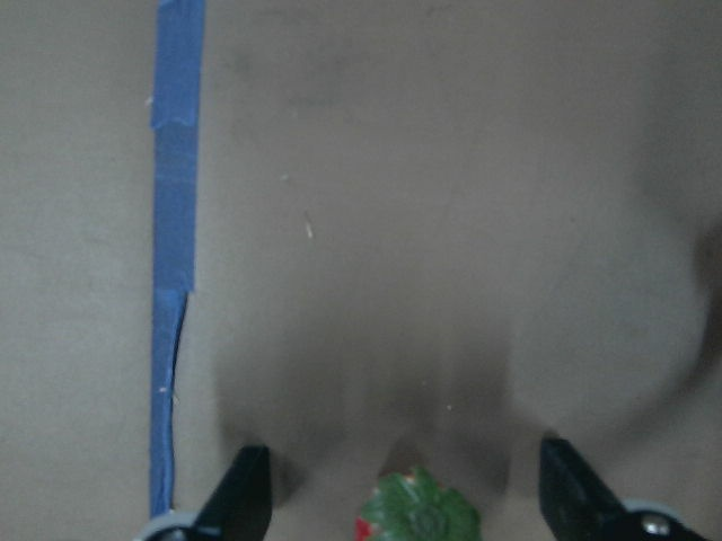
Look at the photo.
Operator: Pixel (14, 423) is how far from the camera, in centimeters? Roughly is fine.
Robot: 14 cm
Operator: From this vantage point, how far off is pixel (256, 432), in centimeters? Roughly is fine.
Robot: 14 cm
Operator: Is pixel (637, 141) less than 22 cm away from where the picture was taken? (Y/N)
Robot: Y
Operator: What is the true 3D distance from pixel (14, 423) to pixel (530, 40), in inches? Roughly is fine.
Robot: 6 in
